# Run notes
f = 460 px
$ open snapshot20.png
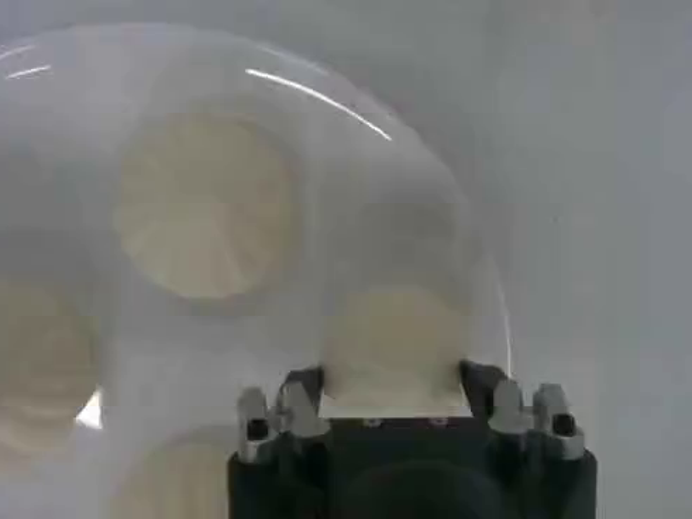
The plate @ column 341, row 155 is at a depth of 0.218 metres.
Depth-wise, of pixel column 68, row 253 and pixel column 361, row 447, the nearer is pixel column 361, row 447.
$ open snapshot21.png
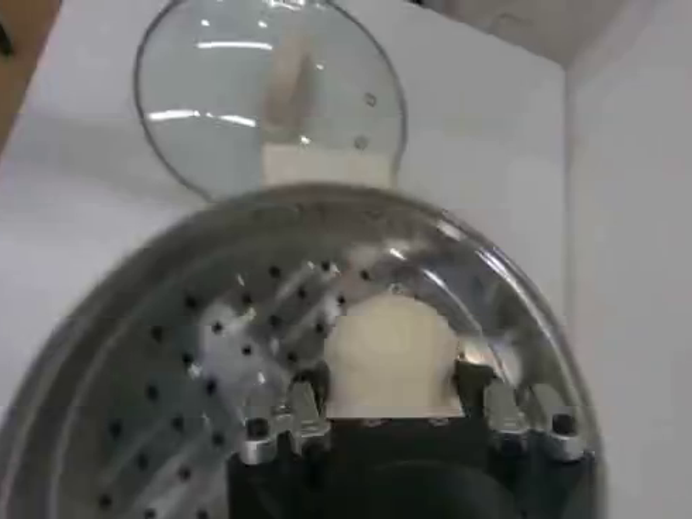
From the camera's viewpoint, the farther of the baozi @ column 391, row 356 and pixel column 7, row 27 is pixel column 7, row 27.
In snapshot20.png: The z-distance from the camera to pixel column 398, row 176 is 0.219 metres.
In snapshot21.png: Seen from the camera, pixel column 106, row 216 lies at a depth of 0.431 metres.
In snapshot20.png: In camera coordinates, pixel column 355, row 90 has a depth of 0.208 metres.
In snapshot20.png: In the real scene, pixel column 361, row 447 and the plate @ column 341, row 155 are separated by 0.139 metres, point to point.
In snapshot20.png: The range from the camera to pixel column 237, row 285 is 0.220 metres.
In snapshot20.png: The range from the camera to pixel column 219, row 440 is 0.219 metres.
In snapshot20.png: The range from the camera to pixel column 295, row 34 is 0.231 metres.
